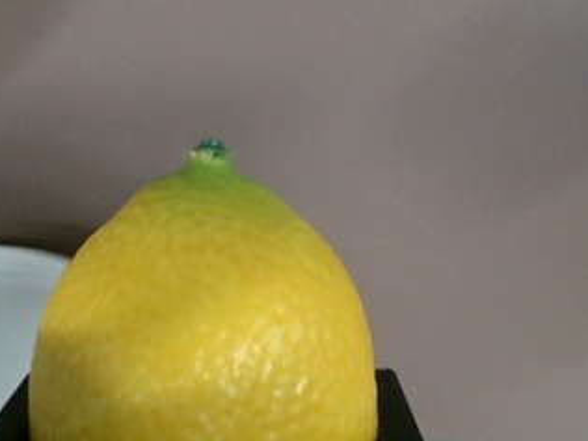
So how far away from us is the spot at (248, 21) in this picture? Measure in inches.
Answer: The spot at (248, 21) sits about 11.2in away.
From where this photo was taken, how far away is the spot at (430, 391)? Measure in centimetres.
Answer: About 35.5cm.
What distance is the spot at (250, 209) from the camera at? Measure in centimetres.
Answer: Roughly 13.8cm from the viewpoint.
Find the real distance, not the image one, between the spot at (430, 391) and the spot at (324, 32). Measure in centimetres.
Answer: About 17.8cm, straight-line.
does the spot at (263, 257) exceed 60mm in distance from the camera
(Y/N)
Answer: Y
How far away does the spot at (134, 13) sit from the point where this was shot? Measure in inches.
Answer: Around 11.1in.
